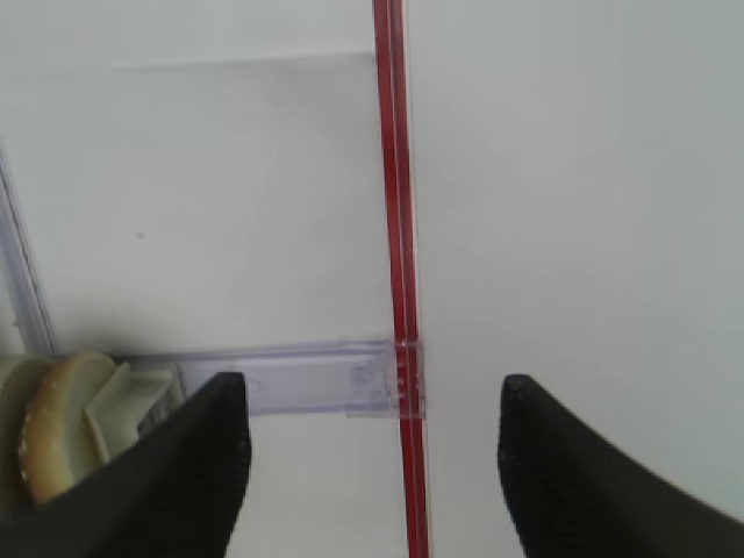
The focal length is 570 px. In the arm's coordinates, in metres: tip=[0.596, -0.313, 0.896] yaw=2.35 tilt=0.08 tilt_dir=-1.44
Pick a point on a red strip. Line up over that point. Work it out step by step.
Red strip: at (401, 292)
Where the gripper would land: (391, 242)
Error right in the image ≈ 0.004 m
Error up in the image ≈ -0.023 m
Image right, in the arm's axes = (cos(yaw), sin(yaw)) = (cos(2.35), sin(2.35)) = (-0.703, 0.711)
Image up, in the arm's axes = (-sin(yaw), cos(yaw)) = (-0.711, -0.703)
Move = error right × image right + error up × image up = 0.004 × (-0.703, 0.711) + (-0.023) × (-0.711, -0.703) = (0.014, 0.019) m
New position = tip + move = (0.596, -0.313) + (0.014, 0.019) = (0.610, -0.294) m
Length of the move = √(0.014² + 0.019²) = 0.024 m
Lined up before moving (within 0.02 m)? 0.024 ≥ 0.02, so no
